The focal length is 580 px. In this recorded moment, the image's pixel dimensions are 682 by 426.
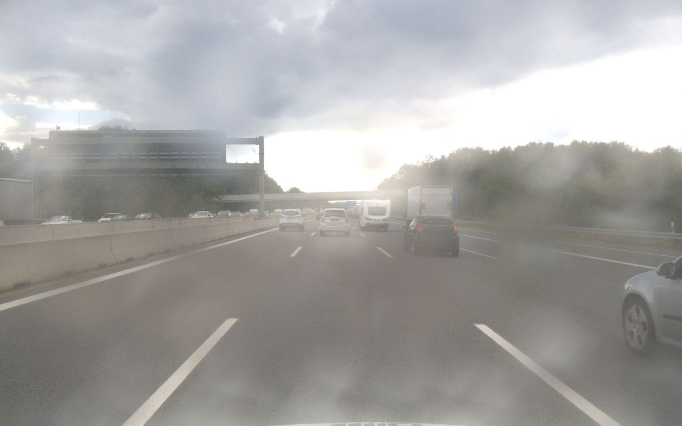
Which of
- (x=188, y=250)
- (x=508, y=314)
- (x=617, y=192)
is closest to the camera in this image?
(x=508, y=314)

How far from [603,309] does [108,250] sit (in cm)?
1271

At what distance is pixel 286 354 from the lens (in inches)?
249

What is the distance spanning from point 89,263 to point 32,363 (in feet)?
30.5

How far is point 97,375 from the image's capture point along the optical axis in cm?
550

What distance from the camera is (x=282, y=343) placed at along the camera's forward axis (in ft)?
22.0

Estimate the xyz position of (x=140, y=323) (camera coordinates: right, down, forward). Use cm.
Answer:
(-271, 142, 781)

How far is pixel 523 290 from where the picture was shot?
38.0ft

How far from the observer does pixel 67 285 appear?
11.7 metres

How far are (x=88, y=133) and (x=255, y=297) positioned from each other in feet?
219

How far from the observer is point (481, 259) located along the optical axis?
64.7 ft

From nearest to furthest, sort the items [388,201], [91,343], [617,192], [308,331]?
[91,343], [308,331], [388,201], [617,192]

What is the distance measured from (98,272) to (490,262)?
11.4 meters

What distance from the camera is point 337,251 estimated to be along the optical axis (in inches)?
887

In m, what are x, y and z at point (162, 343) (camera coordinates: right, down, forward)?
(-2.09, 1.45, 6.75)

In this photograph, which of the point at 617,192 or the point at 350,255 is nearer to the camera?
the point at 350,255

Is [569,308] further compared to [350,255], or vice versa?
[350,255]

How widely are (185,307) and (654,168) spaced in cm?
5064

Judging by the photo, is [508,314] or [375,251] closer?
[508,314]

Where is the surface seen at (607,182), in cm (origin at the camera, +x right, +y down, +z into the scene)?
(2592, -284, 5568)

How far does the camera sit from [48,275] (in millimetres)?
12403

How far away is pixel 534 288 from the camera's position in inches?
474

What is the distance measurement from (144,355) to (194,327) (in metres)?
1.37
